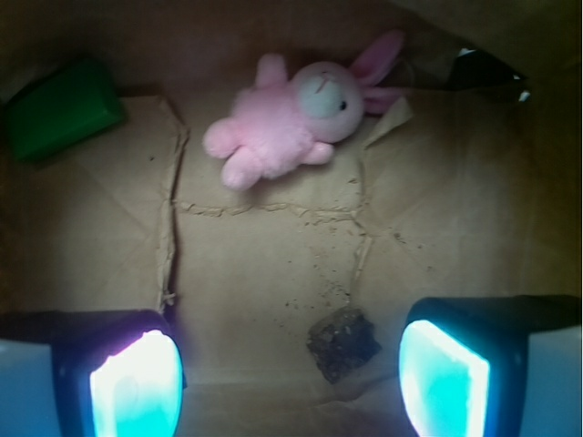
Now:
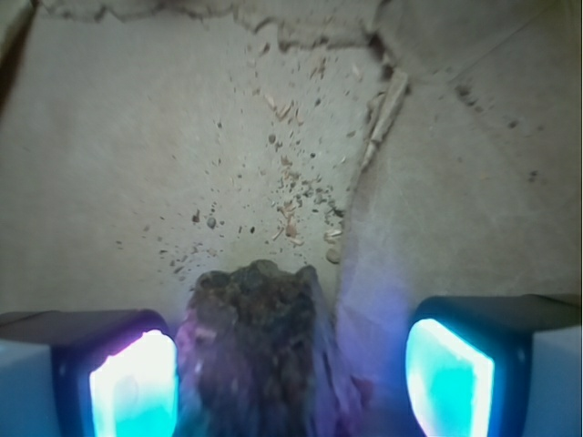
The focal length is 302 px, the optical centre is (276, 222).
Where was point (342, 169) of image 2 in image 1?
[346, 277]
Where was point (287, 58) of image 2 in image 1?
[317, 228]
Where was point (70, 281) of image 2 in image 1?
[236, 339]
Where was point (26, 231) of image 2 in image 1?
[209, 320]
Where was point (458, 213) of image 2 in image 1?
[397, 289]
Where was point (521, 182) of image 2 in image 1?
[424, 272]
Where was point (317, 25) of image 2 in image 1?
[328, 210]
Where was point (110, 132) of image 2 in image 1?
[243, 272]
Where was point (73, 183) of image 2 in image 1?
[229, 297]
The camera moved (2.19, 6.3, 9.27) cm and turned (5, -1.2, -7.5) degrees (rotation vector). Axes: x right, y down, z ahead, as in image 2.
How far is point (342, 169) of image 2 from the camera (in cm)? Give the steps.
In image 1: (346, 277)
Lens distortion: small
Without the rotation = (346, 277) rotated by (-5, 1.2, 7.5) degrees = (345, 314)
Disparity in y = 314 - 169 = 145 px
Pixels from centre = 314 - 222 = 92 px
Depth = (focal length * move down - pixels from centre * move ahead) / disparity = (302 * 6.3 - 92 * 9.27) / 145 = (1902.6 - 852.84) / 145 = 1049.76 / 145 = 7.2 cm
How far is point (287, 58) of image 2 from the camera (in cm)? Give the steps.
In image 1: (317, 228)
Lens distortion: small
Without the rotation = (317, 228) rotated by (-5, 1.2, 7.5) degrees = (321, 260)
Disparity in y = 260 - 58 = 202 px
Pixels from centre = 260 - 222 = 38 px
Depth = (focal length * move down - pixels from centre * move ahead) / disparity = (302 * 6.3 - 38 * 9.27) / 202 = (1902.6 - 352.26) / 202 = 1550.34 / 202 = 7.7 cm
